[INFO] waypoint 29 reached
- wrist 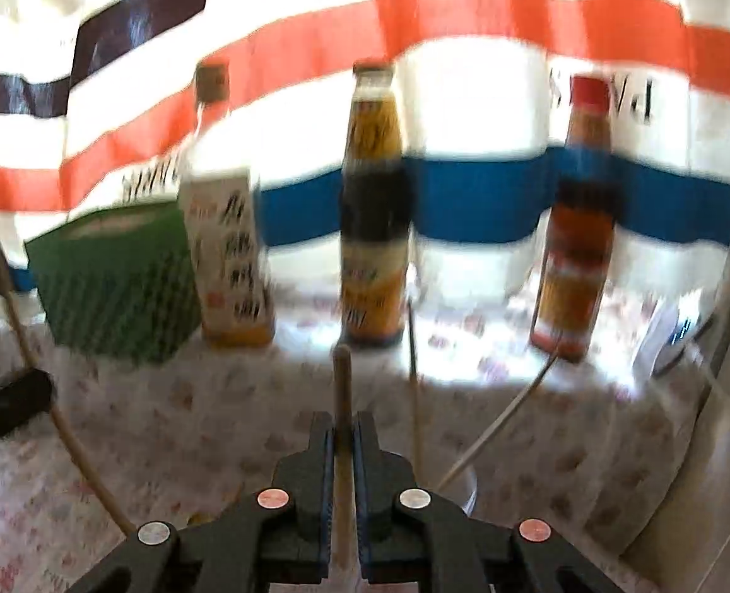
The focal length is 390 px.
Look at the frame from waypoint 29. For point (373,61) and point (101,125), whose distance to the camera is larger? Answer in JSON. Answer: {"result": "point (101,125)"}
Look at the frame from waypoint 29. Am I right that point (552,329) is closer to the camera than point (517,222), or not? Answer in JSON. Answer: {"result": false}
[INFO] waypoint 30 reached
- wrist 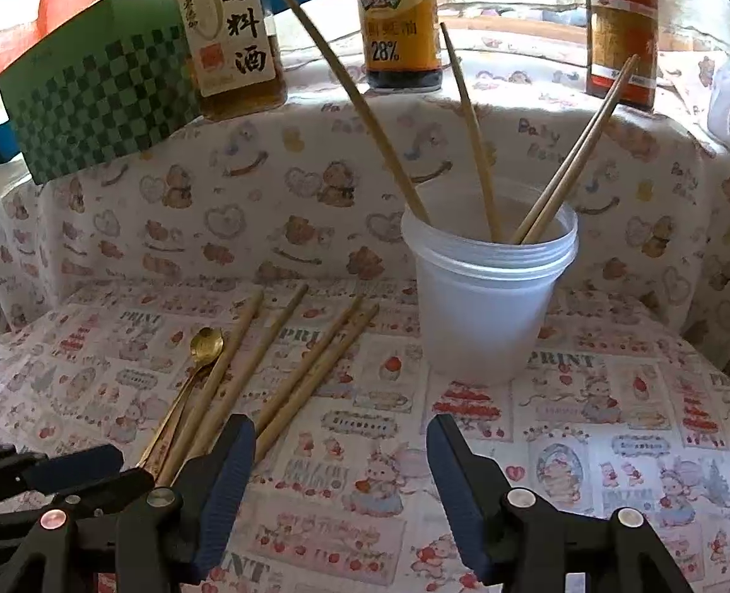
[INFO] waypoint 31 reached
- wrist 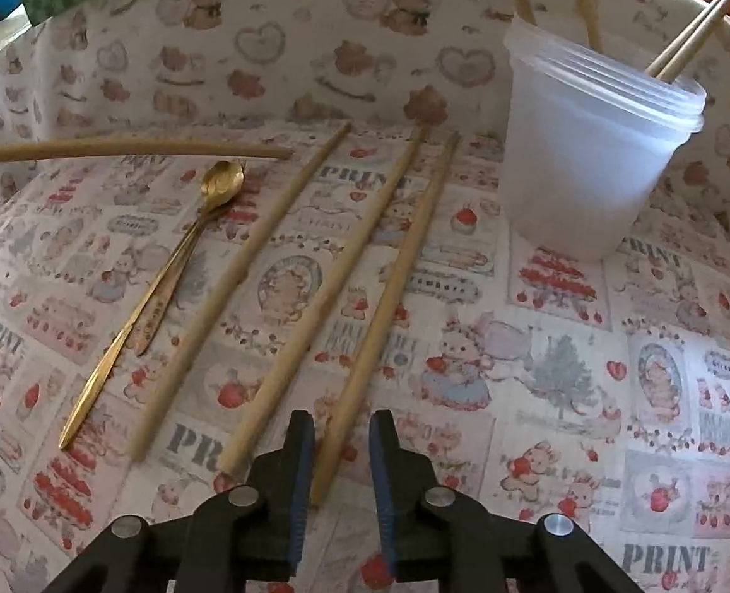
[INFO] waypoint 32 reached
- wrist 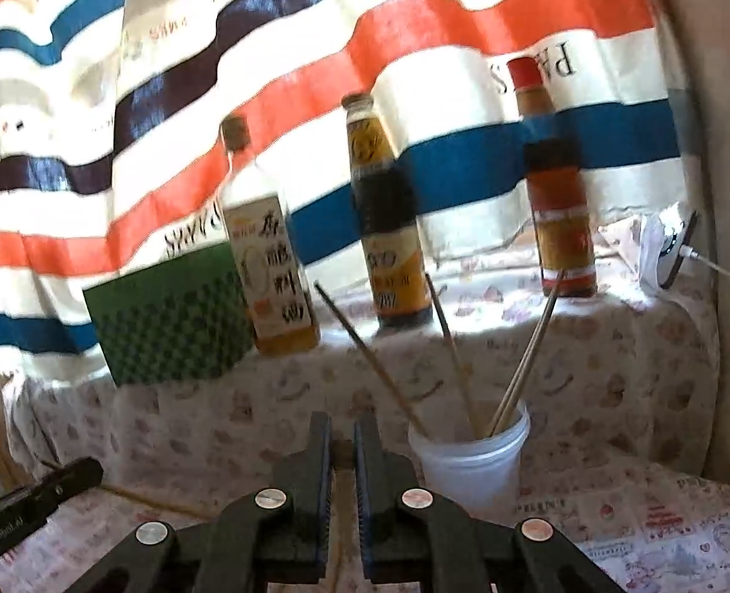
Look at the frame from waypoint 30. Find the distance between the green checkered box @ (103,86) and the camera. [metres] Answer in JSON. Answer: {"result_m": 0.209}
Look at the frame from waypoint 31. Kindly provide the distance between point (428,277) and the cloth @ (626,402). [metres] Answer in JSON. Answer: {"result_m": 0.104}
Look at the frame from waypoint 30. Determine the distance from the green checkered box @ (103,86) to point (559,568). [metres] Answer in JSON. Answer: {"result_m": 0.348}
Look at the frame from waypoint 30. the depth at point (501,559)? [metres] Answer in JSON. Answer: {"result_m": 0.060}
